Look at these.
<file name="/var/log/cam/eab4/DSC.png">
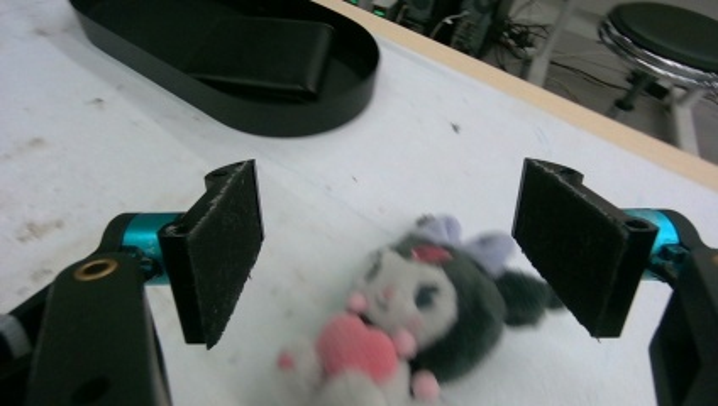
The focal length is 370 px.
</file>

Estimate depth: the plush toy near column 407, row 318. Approx. 14.4 cm
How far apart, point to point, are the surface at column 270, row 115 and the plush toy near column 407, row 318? Approx. 17.1 cm
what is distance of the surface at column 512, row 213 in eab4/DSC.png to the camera Approx. 24.8 cm
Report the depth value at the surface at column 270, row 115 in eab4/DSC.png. Approx. 25.2 cm
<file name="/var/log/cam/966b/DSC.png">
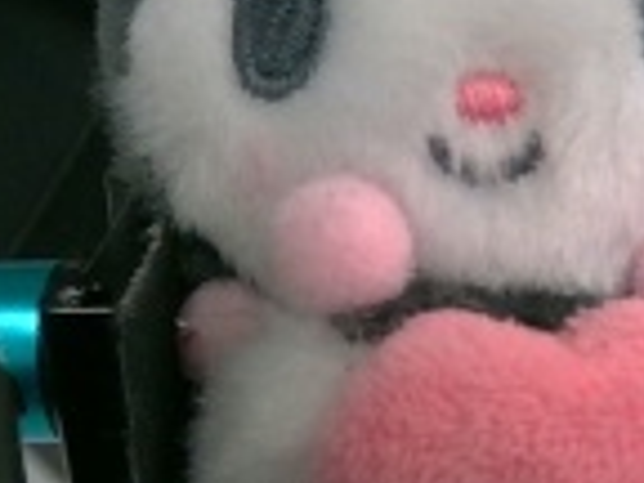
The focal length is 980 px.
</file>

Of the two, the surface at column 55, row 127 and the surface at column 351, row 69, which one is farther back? The surface at column 55, row 127
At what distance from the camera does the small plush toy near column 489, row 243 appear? Approx. 8.1 cm
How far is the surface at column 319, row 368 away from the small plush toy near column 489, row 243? Approx. 1.8 cm
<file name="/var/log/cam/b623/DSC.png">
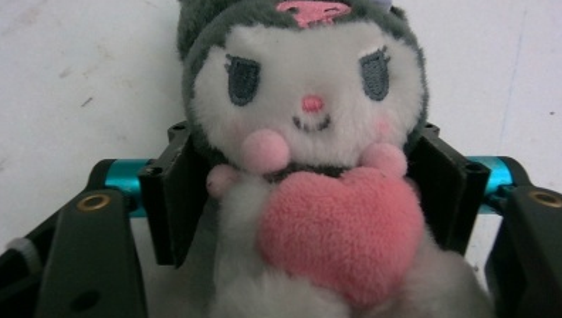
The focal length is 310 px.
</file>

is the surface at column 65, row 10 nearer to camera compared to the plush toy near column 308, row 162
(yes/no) No
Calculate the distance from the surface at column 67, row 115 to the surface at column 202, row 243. Approx. 6.4 cm
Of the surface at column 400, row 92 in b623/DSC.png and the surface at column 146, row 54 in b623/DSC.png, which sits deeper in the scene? The surface at column 146, row 54 in b623/DSC.png
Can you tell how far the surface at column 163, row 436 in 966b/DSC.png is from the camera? Approx. 8.9 cm
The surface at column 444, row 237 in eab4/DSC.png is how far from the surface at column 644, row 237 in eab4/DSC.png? Approx. 10.8 cm
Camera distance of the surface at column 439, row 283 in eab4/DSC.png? Approx. 14.8 cm
